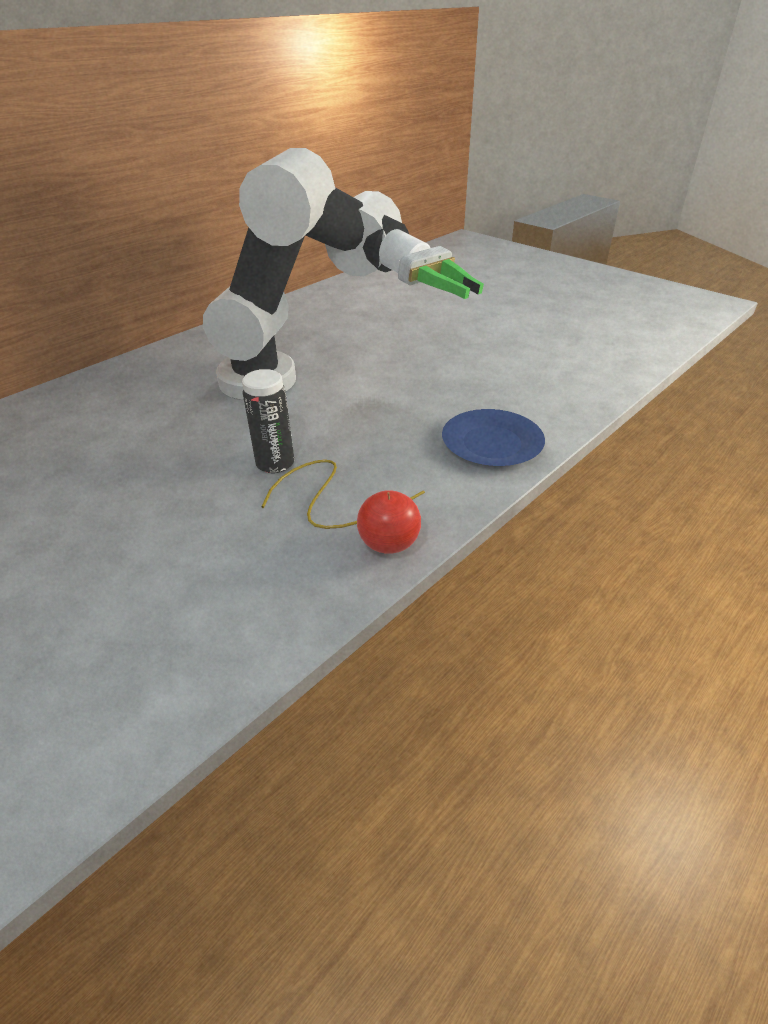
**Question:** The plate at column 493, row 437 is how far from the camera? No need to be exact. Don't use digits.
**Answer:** One hundred centimetres.

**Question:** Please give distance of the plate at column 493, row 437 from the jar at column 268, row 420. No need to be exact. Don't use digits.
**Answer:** Thirty-seven centimetres.

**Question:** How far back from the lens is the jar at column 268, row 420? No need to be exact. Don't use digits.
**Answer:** Eighty-seven centimetres.

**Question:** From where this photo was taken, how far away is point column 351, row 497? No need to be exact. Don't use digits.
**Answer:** Ninety centimetres.

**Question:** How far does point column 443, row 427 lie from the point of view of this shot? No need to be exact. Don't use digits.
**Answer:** One hundred centimetres.

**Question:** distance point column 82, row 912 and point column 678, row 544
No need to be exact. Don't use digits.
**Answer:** One hundred fifty-eight centimetres.

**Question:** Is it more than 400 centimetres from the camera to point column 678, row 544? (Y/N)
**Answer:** N.

